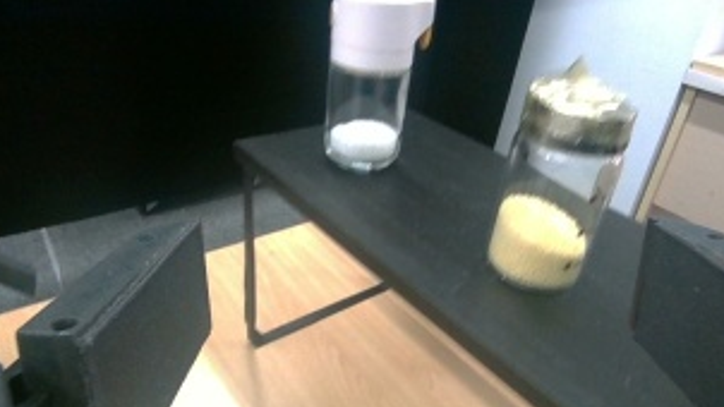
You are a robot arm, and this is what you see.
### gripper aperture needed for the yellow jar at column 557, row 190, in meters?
0.055 m

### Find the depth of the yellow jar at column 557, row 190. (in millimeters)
268 mm

